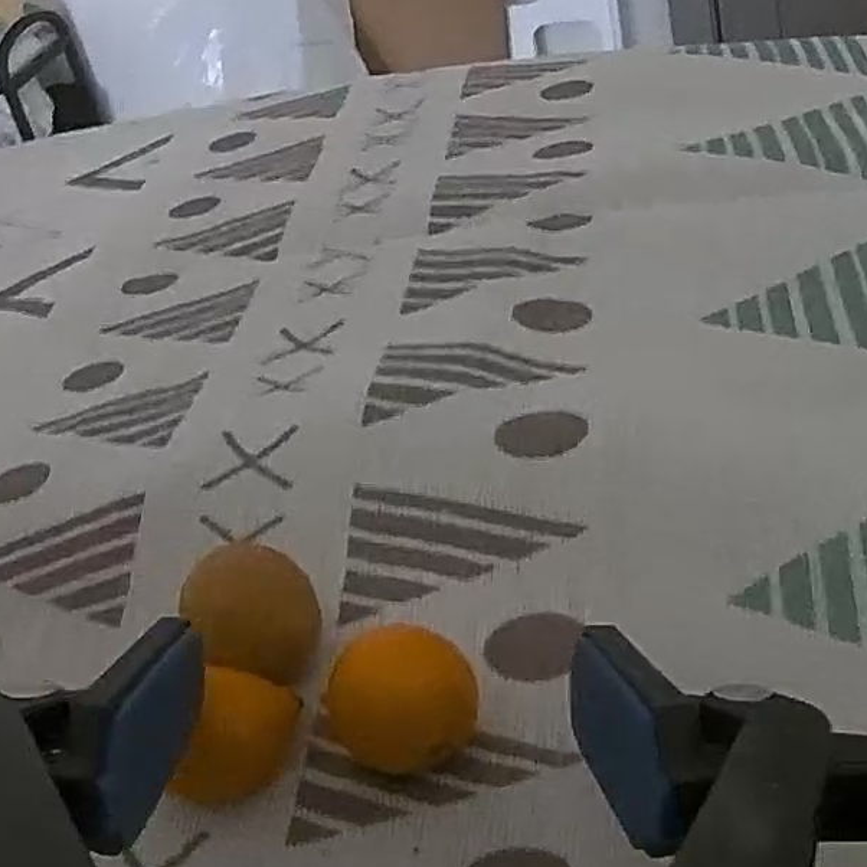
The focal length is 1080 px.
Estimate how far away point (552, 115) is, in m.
0.351
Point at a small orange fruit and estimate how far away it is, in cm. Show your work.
Position in the image: (405, 692)
Edge pixels: (326, 699), (478, 699)
Apparent size = 478 − 326 = 152 px
Actual size ≈ 2.5 cm
Depth = focal length × actual size ÷ apparent size = 1080 × 2.5 ÷ 152 = 17.8 cm
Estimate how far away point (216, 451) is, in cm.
24.1
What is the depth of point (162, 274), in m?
0.329
